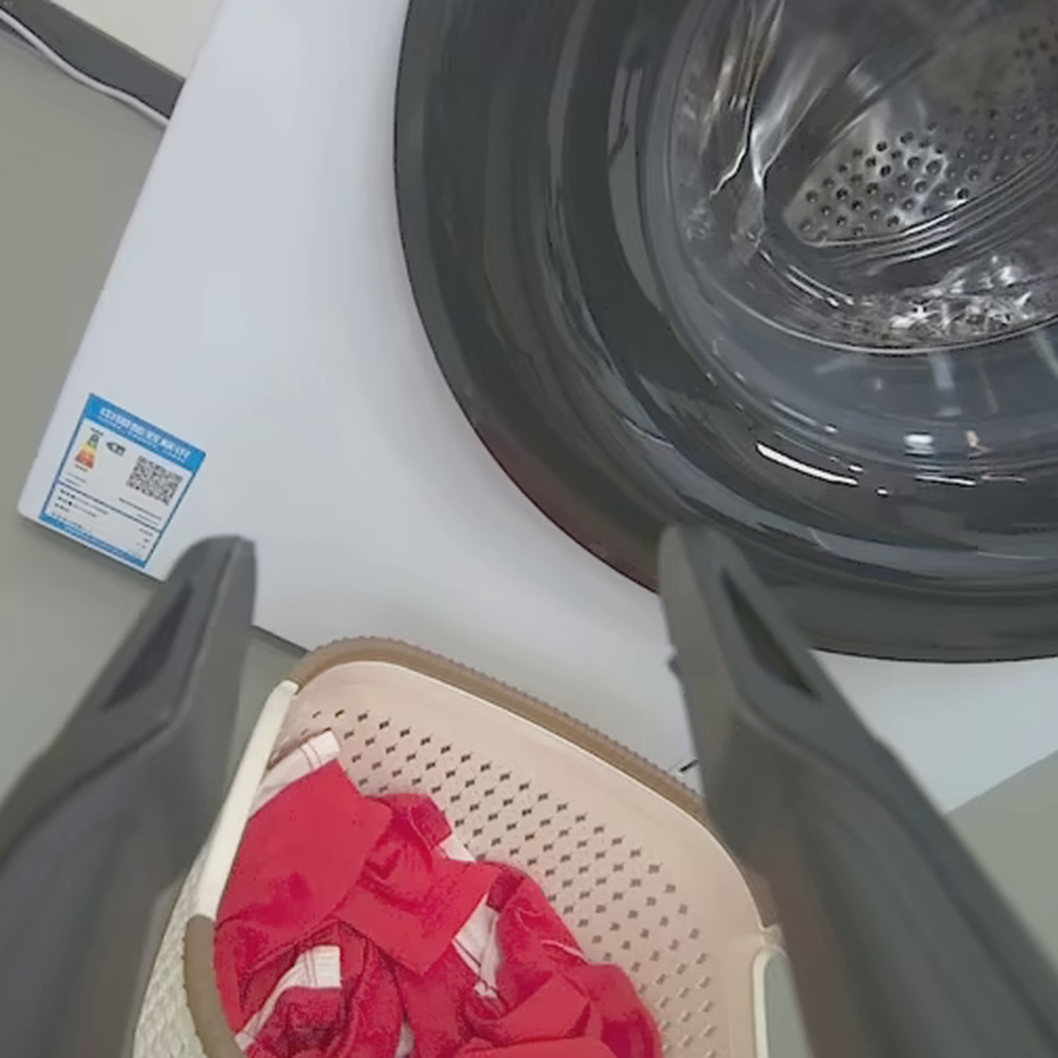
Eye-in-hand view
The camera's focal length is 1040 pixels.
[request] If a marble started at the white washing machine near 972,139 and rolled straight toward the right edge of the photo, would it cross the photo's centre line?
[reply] no
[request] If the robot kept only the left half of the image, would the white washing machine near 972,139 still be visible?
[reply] no
